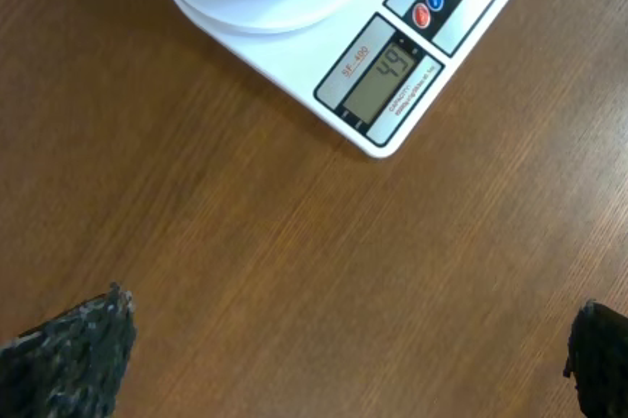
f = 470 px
The display located at (385, 67) sits 22.1cm from the gripper's fingertips.
